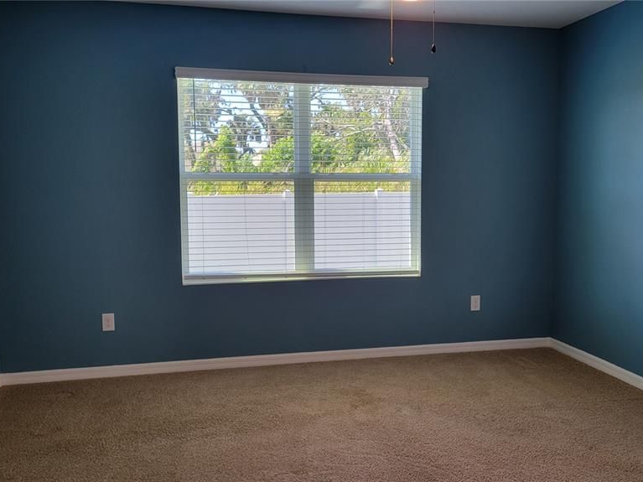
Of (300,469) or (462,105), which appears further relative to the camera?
(462,105)

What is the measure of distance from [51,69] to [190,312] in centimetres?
174

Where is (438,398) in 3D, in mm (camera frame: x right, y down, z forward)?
(688, 921, 2959)

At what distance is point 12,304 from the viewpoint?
10.8 feet

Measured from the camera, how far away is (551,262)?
388cm

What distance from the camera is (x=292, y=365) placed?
3.57 metres

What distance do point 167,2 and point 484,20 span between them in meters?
2.12

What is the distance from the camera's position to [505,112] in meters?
3.71

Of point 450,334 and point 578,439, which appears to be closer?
point 578,439

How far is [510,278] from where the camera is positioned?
3.83m

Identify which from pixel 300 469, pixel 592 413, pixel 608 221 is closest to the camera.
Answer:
pixel 300 469

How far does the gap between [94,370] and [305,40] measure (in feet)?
8.51

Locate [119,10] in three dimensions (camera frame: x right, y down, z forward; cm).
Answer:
(-126, -144, 324)

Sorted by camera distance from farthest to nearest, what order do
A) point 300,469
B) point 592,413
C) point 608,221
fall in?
point 608,221 → point 592,413 → point 300,469

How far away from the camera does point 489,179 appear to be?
3728 millimetres

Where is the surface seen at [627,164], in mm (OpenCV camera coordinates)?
(1934, -482, 3148)

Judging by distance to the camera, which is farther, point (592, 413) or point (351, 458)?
point (592, 413)

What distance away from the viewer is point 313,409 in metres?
2.85

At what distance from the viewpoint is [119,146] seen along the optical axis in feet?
10.9

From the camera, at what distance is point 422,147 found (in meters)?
3.62

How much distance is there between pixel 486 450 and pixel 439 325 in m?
1.46

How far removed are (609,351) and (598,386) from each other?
336 millimetres

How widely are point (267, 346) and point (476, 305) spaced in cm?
158
